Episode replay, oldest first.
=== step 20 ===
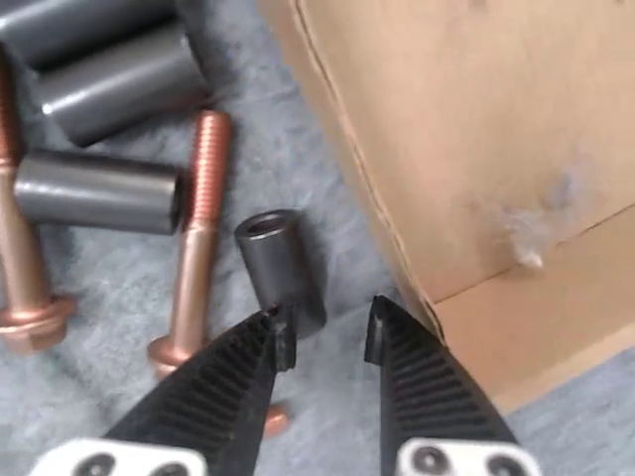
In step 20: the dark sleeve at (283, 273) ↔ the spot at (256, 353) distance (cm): 3
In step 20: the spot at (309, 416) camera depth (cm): 16
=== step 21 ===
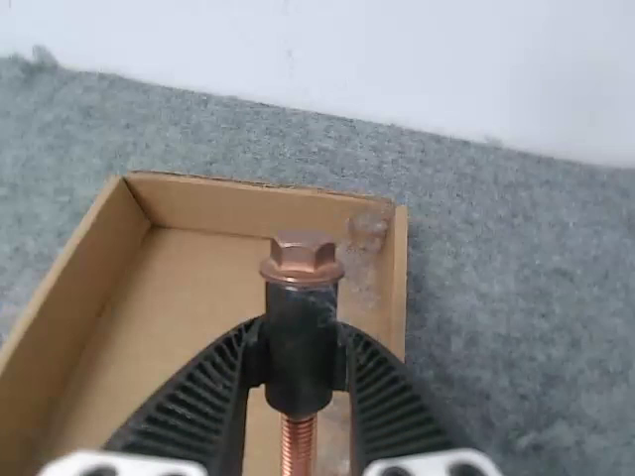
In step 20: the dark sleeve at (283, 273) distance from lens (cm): 13
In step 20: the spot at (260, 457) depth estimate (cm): 16
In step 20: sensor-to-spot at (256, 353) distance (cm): 11
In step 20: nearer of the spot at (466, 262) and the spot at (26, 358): spot at (26, 358)
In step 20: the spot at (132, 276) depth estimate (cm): 13
